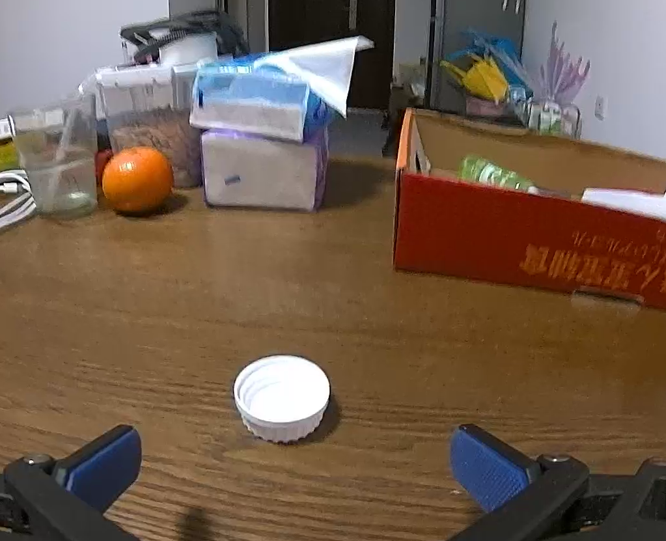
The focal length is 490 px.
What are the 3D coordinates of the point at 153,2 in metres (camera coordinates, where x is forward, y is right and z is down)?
(2.180, -0.912, -1.447)

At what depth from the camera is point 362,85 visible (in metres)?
4.372

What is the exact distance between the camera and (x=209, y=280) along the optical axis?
0.304 metres

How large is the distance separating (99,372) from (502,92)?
2420 mm

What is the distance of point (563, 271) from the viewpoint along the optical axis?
0.982 ft

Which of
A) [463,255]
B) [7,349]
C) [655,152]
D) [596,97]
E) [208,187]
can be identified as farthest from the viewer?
[596,97]

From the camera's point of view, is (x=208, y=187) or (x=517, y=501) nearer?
(x=517, y=501)

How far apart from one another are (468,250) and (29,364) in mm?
271

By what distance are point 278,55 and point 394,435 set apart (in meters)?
0.342

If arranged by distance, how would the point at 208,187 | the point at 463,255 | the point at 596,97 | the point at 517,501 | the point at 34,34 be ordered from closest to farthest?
the point at 517,501
the point at 463,255
the point at 208,187
the point at 596,97
the point at 34,34

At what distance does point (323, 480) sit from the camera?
0.581 ft

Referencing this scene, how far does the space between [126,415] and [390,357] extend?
13.3cm

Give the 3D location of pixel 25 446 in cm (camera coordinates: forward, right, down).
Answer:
(17.5, -13.7, 7.7)

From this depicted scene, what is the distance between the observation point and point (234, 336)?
25.5cm

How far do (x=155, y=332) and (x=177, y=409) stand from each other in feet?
0.209

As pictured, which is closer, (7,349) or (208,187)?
(7,349)

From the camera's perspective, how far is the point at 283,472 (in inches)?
7.08

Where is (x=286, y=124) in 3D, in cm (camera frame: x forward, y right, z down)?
(36.8, -3.5, -11.5)

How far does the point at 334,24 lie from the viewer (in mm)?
4106

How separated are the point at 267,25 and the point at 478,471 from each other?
15.411 feet

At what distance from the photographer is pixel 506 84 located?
2.224 meters

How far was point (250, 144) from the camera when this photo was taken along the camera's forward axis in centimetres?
37.9

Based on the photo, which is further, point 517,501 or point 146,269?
point 146,269
